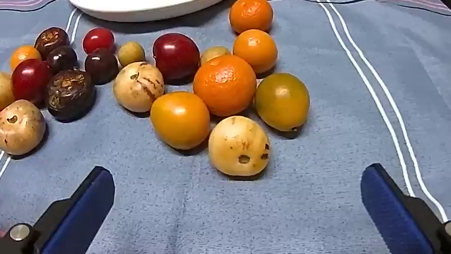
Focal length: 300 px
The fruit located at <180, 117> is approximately 39 millimeters in width.
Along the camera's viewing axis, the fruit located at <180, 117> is 180 millimeters out.
